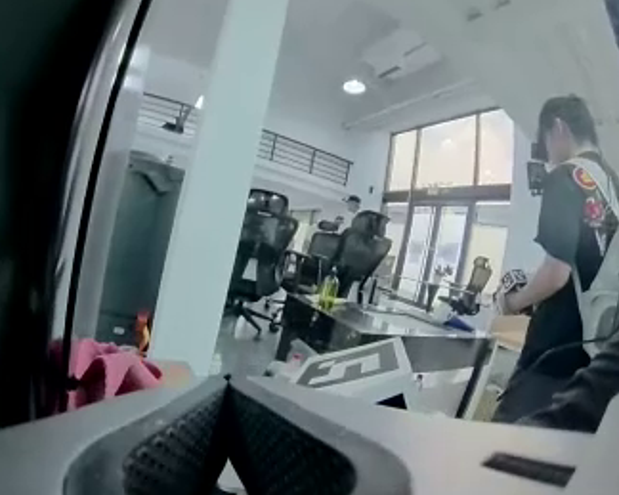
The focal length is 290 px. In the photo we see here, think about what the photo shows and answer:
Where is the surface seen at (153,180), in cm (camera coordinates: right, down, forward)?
(-72.6, -32.4, 120.8)

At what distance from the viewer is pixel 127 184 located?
114.8 centimetres

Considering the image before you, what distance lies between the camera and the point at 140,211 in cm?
119.5

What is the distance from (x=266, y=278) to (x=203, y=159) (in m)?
1.47

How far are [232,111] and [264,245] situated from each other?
135.7cm

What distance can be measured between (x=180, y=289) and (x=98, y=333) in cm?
65.9

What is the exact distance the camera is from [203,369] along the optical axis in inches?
39.70

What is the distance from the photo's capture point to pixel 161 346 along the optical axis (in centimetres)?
91.1

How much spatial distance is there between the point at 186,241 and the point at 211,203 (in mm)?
157

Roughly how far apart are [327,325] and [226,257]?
46.2 centimetres

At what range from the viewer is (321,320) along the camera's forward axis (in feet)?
3.70

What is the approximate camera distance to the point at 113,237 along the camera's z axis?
1.14 m

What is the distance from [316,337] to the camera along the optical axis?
1146mm

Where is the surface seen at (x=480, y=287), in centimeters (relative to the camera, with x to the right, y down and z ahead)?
(254.1, 58.7, 422.7)

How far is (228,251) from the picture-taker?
98.7 cm

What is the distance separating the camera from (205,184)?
0.91 meters

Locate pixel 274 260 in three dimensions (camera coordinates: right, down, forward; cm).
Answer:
(-27.1, 10.6, 226.1)
